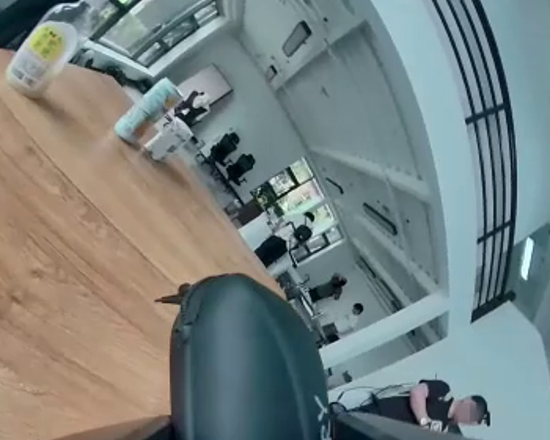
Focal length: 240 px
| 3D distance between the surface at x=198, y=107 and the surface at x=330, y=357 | 4.93 meters |
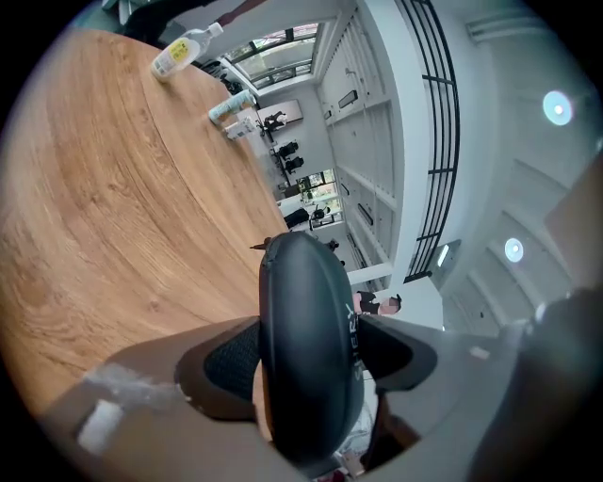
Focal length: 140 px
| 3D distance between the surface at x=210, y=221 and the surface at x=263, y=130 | 5.07 meters |
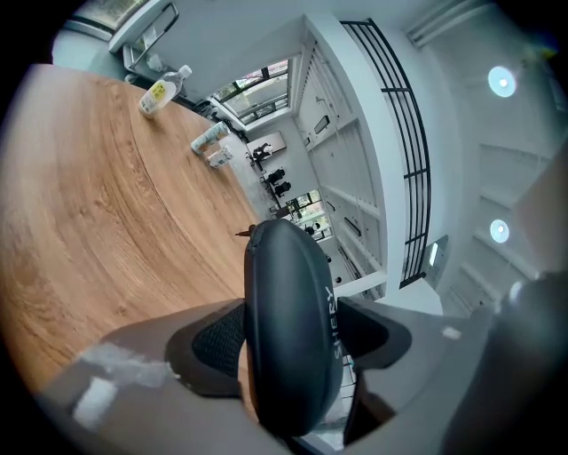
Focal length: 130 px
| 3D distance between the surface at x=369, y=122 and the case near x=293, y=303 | 2.27 meters |
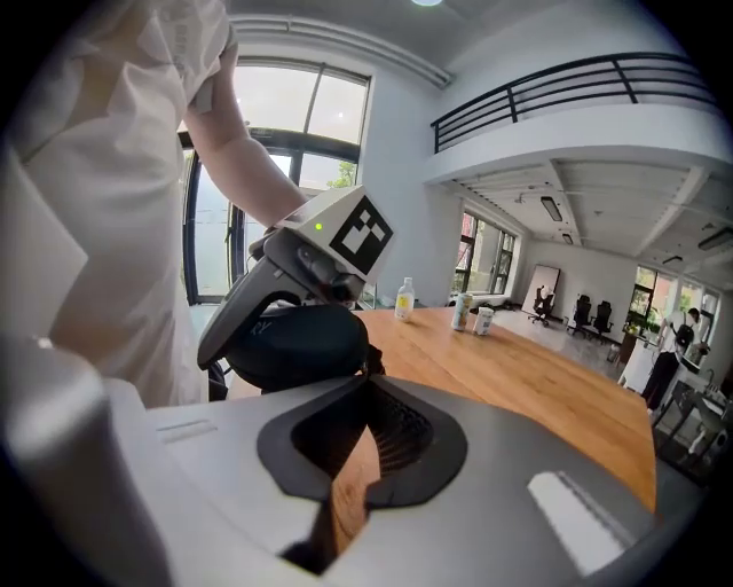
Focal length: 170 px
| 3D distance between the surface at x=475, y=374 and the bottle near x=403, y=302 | 0.35 meters |
